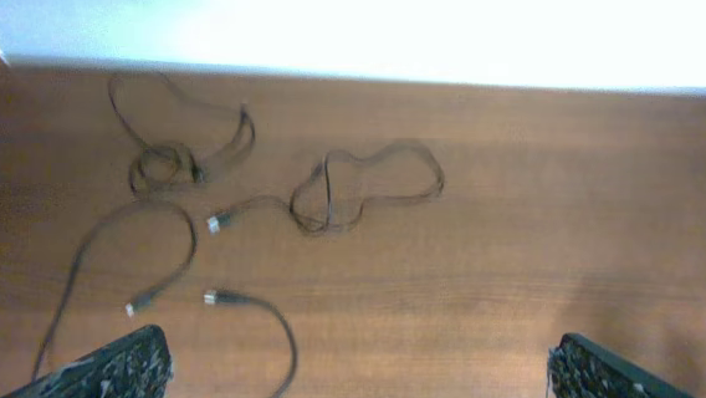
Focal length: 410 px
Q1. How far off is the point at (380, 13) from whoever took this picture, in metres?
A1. 0.623

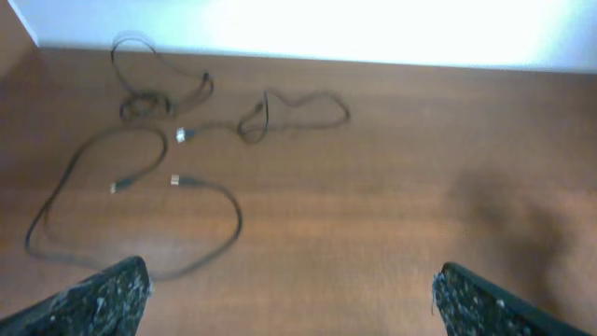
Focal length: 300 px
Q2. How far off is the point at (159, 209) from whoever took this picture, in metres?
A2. 0.456

